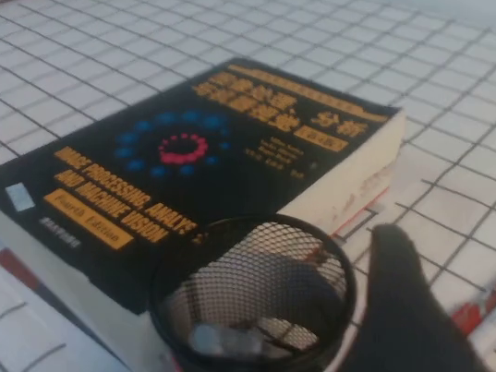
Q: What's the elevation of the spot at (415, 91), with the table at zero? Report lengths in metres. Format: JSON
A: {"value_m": 0.000}
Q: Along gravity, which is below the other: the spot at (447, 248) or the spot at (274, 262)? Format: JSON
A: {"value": "spot at (447, 248)"}
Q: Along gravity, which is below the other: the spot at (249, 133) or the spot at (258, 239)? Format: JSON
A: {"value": "spot at (249, 133)"}
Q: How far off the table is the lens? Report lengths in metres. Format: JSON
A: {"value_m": 0.287}
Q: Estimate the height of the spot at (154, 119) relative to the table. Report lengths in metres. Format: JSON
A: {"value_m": 0.059}
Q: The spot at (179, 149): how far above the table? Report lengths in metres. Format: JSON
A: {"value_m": 0.059}
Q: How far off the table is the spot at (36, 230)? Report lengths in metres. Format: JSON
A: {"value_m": 0.061}
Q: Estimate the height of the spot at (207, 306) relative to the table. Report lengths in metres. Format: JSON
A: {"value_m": 0.055}
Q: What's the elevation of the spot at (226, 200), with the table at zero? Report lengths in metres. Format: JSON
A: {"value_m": 0.060}
